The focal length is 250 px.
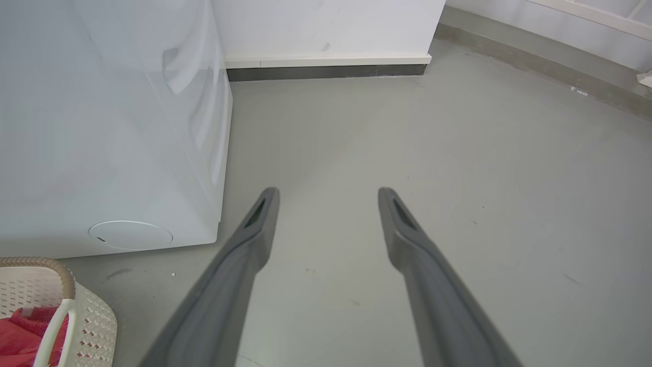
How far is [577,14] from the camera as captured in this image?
97.8 cm

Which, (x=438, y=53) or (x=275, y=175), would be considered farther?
(x=438, y=53)

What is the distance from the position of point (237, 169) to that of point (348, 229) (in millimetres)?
302

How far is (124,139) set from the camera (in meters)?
0.246

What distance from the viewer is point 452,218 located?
1.793 ft

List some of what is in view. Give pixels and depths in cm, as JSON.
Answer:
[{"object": "dark skirting", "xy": [326, 72], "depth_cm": 85.6}]

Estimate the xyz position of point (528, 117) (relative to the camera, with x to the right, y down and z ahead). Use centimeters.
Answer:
(66.3, -20.5, 80.5)

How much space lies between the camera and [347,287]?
0.446 m

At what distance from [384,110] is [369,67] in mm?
194

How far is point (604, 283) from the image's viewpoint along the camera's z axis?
470 millimetres

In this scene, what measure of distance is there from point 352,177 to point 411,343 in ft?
1.149

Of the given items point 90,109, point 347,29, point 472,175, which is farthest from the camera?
point 347,29

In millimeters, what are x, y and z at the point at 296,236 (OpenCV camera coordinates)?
(-57, 112, 503)

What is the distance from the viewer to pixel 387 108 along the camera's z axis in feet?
2.589

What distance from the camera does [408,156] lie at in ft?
2.171

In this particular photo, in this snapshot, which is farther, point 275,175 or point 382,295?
point 275,175

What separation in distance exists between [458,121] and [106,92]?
82.4cm

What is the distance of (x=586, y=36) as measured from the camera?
3.446ft
